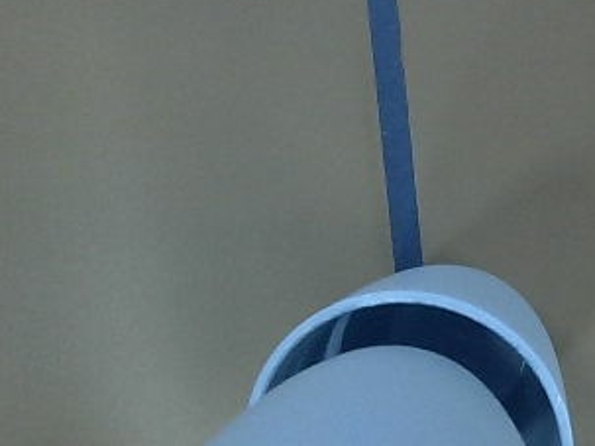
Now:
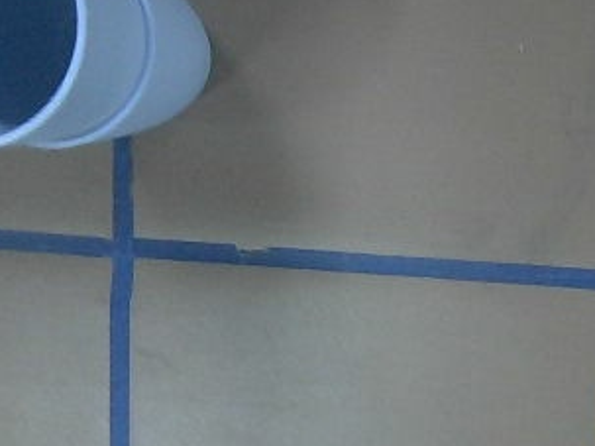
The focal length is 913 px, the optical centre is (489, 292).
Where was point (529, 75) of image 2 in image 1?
out of view
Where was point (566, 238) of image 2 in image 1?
out of view
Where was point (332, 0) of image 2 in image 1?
out of view
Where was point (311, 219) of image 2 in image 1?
out of view
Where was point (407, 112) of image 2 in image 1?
out of view
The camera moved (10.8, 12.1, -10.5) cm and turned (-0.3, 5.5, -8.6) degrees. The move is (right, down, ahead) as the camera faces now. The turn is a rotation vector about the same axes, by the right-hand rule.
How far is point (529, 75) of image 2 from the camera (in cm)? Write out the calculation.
In image 1: out of view, so can't triangulate
Depth: about 40.8 cm
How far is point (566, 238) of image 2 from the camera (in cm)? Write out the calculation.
In image 1: out of view, so can't triangulate
Depth: about 42.1 cm
